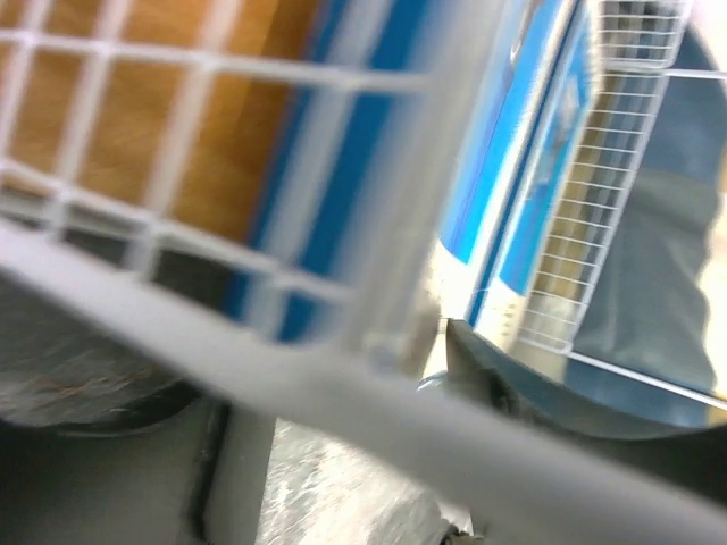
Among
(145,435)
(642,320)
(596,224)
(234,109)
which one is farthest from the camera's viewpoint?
(596,224)

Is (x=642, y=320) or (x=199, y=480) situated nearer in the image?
(x=199, y=480)

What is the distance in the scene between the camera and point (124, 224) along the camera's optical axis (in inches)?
3.22

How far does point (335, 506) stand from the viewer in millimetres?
246

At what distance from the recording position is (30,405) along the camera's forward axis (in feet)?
0.30

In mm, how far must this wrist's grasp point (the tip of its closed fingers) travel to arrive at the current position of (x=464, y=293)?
39

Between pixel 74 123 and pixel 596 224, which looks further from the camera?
pixel 596 224

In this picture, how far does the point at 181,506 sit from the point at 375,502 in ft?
0.88

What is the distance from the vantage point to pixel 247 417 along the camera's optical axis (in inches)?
3.99

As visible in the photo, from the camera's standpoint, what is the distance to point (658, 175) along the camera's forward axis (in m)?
0.28

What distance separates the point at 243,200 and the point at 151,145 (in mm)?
26

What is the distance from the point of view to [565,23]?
7.36 inches

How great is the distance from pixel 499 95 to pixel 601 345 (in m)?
0.20

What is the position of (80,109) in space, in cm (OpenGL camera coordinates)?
(-4.6, 2.6, -7.0)

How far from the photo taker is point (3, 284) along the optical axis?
8.0cm

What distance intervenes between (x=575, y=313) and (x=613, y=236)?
5.5cm

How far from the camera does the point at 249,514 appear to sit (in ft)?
0.34

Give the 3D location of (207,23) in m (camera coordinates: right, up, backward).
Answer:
(-0.031, 0.047, -0.083)

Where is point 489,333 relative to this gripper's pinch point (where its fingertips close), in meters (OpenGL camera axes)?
(0.061, -0.011, -0.074)

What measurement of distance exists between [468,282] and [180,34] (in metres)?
0.12

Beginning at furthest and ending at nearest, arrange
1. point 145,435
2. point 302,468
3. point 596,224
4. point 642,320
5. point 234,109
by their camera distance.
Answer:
1. point 596,224
2. point 642,320
3. point 302,468
4. point 234,109
5. point 145,435

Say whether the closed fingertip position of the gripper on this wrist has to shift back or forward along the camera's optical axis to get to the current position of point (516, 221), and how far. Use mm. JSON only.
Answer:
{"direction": "forward", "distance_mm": 44}

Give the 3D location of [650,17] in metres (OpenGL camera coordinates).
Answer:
(0.176, 0.161, -0.276)

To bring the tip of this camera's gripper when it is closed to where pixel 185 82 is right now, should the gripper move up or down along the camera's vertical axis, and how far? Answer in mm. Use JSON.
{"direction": "up", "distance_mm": 55}

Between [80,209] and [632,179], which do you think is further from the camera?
[632,179]

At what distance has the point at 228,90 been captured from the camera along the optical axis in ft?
0.30

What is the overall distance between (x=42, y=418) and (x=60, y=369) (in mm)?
11
